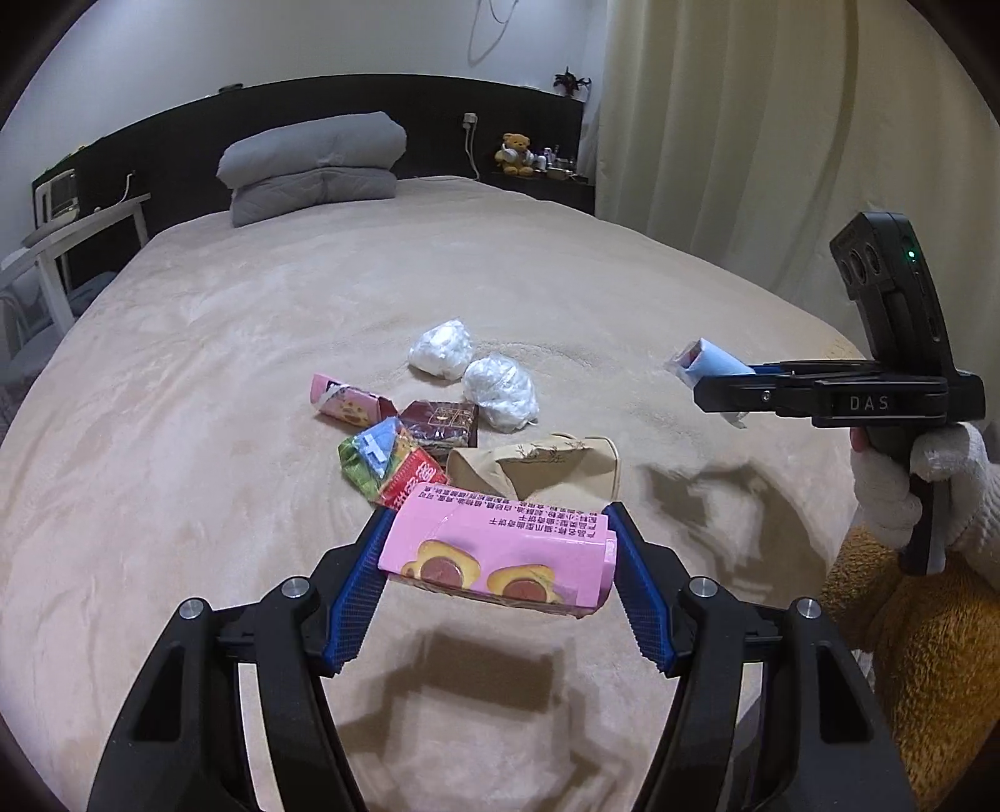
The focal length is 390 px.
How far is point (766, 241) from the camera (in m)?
1.073
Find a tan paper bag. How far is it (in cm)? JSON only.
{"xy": [538, 466], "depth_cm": 20.0}
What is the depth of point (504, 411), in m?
0.282
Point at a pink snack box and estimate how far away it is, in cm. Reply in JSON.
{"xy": [500, 550], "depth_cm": 9.6}
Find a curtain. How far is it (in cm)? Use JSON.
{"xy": [750, 157], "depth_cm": 101.7}
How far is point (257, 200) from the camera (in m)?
0.956
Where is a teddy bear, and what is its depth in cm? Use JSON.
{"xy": [514, 153], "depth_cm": 170.1}
